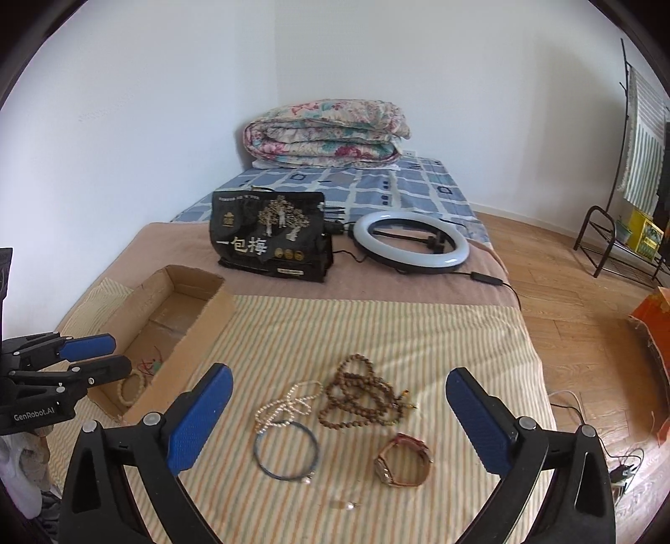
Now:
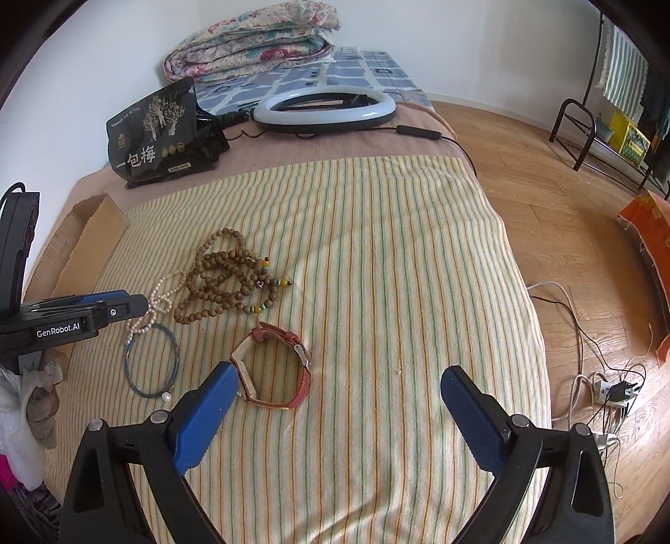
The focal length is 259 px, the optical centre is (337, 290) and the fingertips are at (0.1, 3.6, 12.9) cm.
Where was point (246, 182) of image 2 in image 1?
[362, 310]
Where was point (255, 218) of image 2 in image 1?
[380, 350]
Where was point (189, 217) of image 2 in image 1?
[312, 330]
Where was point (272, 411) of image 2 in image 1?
[400, 489]
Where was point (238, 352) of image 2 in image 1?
[383, 453]
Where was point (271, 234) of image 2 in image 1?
[394, 366]
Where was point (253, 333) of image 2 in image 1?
[396, 440]
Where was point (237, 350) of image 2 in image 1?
[383, 451]
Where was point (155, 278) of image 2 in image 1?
[286, 380]
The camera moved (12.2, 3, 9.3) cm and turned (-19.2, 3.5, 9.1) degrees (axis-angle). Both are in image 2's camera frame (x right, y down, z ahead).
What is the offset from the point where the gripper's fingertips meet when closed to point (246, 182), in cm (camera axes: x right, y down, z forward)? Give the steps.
Match in image 1: (362, 310)
Lens distortion: too large to triangulate
Estimated depth ≈ 28.6 cm
Right of the camera ≈ -11.3 cm
Down from the camera ≈ -13.5 cm
Offset = (right, down, depth) - fingertips = (-11.3, -13.5, 28.6) - (0.1, 3.6, 12.9) = (-11.4, -17.1, 15.7) cm
Between the fingers? no
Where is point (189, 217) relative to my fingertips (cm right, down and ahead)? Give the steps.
Match in image 1: (312, 330)
Lens distortion: too large to triangulate
Estimated depth ≈ 26.6 cm
Right of the camera ≈ -17.9 cm
Down from the camera ≈ -8.9 cm
Offset = (right, down, depth) - fingertips = (-17.9, -8.9, 26.6) - (0.1, 3.6, 12.9) = (-18.0, -12.5, 13.7) cm
Between the fingers? no
